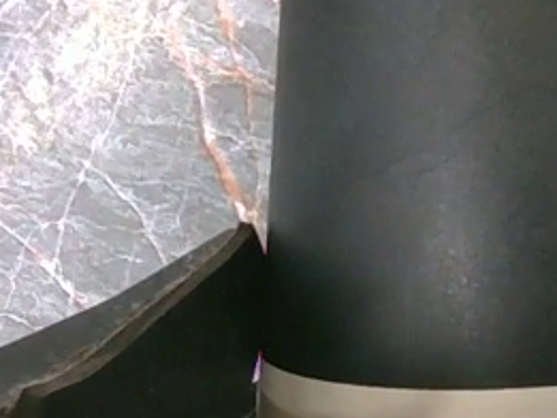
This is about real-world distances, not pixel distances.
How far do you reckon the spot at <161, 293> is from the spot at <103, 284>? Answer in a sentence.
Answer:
I get 9.6 cm.
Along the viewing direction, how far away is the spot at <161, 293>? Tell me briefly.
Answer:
Maybe 12.2 cm.
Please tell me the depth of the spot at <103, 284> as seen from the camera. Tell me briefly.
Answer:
Estimated at 21.5 cm.
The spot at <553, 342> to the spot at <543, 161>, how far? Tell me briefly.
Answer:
Best guess: 2.2 cm.
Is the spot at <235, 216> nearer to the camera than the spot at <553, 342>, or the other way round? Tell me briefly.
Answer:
Looks like the spot at <553, 342>.
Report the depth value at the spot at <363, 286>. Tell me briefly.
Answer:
Roughly 11.8 cm.
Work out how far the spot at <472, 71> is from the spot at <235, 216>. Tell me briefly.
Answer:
Around 9.9 cm.
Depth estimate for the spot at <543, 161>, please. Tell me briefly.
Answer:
Somewhere near 11.1 cm.
